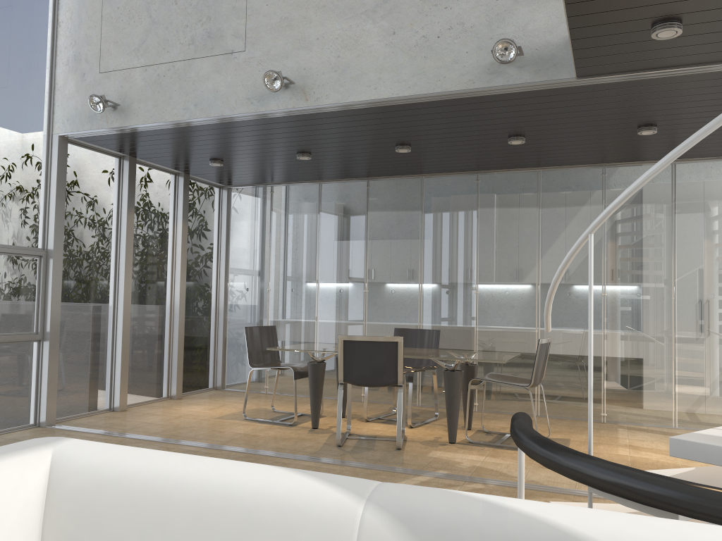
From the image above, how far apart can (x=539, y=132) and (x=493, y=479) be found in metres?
2.93

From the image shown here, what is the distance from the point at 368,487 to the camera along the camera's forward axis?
1.67 m

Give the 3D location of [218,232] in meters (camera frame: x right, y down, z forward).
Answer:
(-1.90, -0.51, 8.33)

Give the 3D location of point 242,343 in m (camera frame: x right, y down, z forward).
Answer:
(-1.55, 0.95, 8.14)

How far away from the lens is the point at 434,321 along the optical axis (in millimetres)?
7207

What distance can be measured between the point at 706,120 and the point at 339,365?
11.6 feet

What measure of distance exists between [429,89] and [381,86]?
1.20 feet

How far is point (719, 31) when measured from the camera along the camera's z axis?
3.36 metres

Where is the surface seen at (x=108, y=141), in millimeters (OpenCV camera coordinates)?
(-2440, -1246, 6054)

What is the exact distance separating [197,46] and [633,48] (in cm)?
343

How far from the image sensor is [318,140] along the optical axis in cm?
583

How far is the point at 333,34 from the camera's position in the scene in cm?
478

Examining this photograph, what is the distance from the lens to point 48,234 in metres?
5.78

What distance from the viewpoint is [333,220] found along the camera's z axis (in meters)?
7.75

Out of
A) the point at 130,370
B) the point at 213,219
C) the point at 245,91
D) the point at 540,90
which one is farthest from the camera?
the point at 213,219

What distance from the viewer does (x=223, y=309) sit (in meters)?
8.26

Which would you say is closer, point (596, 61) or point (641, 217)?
point (596, 61)

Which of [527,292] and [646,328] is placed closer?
[646,328]

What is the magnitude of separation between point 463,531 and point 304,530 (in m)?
0.41

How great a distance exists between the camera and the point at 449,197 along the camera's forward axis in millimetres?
7208

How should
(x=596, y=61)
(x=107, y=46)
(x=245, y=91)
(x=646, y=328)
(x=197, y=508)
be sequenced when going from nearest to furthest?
(x=197, y=508)
(x=596, y=61)
(x=245, y=91)
(x=107, y=46)
(x=646, y=328)

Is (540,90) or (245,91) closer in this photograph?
(540,90)

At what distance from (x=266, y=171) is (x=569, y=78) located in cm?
404
